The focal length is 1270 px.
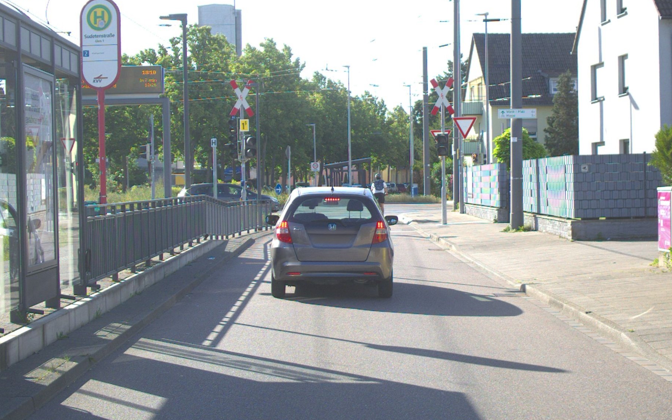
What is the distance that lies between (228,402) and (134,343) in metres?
3.45

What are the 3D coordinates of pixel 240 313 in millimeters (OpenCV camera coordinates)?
(-1142, 1232, 15208)

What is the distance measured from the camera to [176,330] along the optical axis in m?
13.4

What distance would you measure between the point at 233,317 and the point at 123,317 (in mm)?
1546

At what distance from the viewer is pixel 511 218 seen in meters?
40.6

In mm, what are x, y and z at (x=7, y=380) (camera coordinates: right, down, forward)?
(-2397, 1239, 9244)

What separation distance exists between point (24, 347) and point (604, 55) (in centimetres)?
4059

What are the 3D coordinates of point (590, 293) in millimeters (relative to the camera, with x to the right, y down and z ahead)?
(3345, 1090, 16615)

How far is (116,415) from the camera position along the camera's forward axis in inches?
331

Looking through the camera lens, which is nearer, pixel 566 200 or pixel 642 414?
pixel 642 414

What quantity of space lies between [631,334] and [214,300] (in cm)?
608

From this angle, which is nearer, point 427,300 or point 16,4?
point 16,4

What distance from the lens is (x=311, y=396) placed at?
30.2ft

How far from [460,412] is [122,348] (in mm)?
4081

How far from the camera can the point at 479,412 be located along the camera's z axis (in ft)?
28.6

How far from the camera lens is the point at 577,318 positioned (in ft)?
49.0

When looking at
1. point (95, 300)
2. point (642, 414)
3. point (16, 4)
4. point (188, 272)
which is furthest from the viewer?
point (188, 272)

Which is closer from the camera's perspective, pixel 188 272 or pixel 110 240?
pixel 110 240

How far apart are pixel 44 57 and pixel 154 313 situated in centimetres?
362

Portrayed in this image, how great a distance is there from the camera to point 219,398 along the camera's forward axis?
9.12 metres

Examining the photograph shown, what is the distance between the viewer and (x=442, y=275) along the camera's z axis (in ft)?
70.7

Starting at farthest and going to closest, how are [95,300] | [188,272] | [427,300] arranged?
[188,272] → [427,300] → [95,300]

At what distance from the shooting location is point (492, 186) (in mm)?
45321
